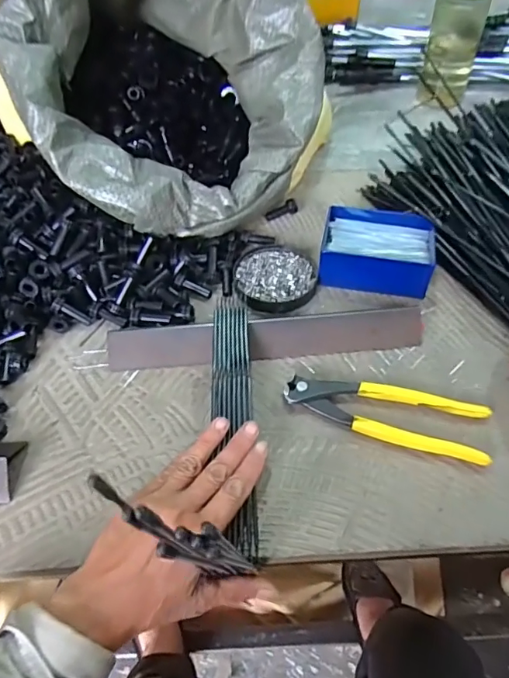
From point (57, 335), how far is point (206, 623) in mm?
662

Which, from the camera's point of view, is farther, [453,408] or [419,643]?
[419,643]

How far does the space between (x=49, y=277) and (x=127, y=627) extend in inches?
12.43

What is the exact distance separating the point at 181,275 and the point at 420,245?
244 millimetres

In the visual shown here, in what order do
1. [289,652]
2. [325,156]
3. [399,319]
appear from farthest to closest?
[289,652] → [325,156] → [399,319]

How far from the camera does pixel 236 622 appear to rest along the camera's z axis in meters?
0.895

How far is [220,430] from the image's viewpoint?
37.4 cm

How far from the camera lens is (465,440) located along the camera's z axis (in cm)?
38.6

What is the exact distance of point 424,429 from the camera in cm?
39.3

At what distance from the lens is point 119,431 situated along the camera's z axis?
40.6 cm

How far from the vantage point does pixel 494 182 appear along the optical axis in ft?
1.600

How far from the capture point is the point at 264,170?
19.32 inches

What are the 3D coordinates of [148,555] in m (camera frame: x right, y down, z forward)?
(-0.067, 0.137, 0.312)

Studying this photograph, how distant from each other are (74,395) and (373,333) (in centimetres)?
27.3

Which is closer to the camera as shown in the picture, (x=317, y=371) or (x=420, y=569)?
(x=317, y=371)

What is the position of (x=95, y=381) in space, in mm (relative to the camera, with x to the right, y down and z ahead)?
(-141, 38, 439)

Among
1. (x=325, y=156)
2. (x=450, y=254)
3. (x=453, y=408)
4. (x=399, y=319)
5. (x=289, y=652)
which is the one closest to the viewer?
(x=453, y=408)

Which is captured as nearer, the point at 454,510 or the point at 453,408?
the point at 454,510

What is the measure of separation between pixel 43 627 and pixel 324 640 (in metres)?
0.755

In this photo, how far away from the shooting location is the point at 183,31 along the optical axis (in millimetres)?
558

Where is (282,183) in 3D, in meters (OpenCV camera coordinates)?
(0.029, -0.165, 0.523)

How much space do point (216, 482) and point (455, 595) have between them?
0.948 m

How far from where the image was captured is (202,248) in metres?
0.524
